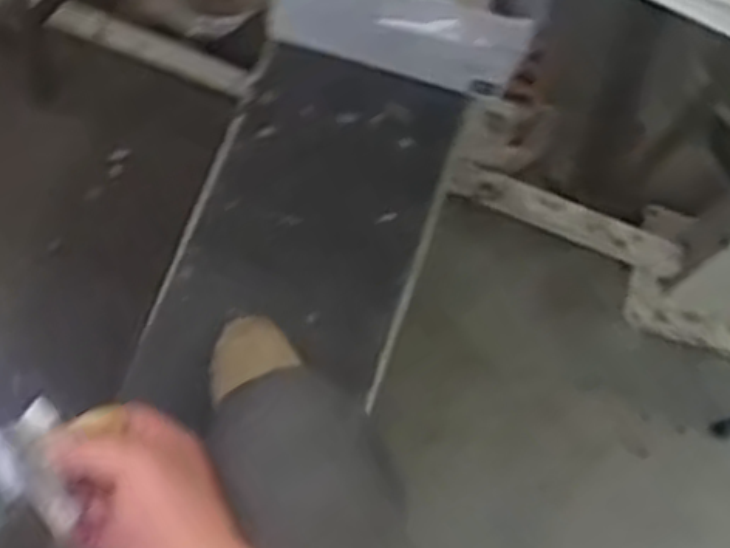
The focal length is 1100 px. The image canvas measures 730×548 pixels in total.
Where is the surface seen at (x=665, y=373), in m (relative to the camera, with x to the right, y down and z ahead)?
(0.396, 0.130, 1.577)

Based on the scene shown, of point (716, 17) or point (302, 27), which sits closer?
point (716, 17)

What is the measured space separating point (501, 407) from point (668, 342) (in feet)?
0.792

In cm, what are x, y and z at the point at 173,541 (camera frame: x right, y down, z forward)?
(-9.9, 13.6, 56.6)

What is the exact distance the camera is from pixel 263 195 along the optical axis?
123.6 cm

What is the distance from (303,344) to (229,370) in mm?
104

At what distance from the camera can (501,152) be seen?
5.156 ft

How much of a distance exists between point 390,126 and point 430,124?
0.160ft

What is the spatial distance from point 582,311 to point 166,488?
1.076m

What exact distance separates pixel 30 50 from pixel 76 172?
0.192m

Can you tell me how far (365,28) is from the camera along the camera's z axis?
4.136 feet

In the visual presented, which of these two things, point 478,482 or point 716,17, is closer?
point 716,17

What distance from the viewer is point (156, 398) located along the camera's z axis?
4.083 ft

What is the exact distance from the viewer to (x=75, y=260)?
1534 mm

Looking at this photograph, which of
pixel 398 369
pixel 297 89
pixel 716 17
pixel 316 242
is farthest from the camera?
pixel 398 369

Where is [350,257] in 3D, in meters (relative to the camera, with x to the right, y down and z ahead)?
(-0.019, -0.019, 1.229)

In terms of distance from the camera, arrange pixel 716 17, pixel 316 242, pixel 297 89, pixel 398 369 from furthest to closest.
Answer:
pixel 398 369 → pixel 297 89 → pixel 316 242 → pixel 716 17

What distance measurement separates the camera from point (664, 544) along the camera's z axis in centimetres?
157.8

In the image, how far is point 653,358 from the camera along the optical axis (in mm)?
1576

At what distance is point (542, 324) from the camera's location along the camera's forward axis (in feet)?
5.184

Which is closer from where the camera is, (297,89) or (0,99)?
(297,89)

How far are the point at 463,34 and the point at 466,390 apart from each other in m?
0.534

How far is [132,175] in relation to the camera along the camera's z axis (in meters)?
1.557
